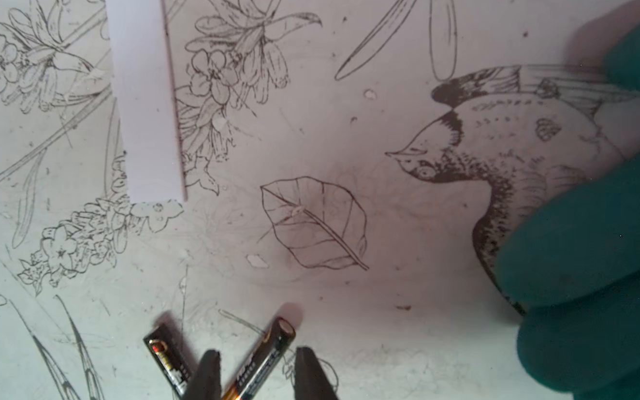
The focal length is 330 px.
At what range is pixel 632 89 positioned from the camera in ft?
0.412

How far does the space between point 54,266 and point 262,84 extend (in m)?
0.122

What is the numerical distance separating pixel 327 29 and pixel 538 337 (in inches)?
4.80

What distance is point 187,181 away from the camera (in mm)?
129

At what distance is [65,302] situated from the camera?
0.437ft

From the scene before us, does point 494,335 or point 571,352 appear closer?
point 571,352

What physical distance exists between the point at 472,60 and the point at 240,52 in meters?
0.086

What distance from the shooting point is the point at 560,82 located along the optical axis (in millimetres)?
131

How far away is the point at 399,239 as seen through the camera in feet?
0.442

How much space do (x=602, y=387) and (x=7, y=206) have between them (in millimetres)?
231

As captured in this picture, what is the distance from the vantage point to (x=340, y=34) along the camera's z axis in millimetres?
127

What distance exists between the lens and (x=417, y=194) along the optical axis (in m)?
0.133

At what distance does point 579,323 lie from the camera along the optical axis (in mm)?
116

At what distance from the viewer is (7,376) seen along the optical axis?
136 mm

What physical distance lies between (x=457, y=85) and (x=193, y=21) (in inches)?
4.13

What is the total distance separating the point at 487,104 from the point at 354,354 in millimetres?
101

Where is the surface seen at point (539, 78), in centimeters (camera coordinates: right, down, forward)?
(7.5, -4.0, 13.1)

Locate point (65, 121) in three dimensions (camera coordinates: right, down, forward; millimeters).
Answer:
(-113, -32, 125)

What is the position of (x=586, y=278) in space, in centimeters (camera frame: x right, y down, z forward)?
(7.6, 2.1, 11.4)
